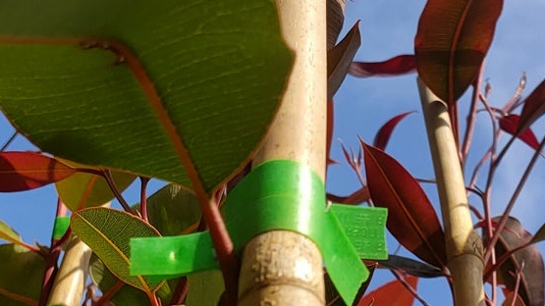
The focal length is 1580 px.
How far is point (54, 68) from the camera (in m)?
0.34
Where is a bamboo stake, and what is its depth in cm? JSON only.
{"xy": [467, 282], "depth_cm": 58.1}
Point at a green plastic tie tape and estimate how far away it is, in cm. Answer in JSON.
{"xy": [274, 213], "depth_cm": 36.1}
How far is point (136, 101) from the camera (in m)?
0.35
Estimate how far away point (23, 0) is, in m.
0.32
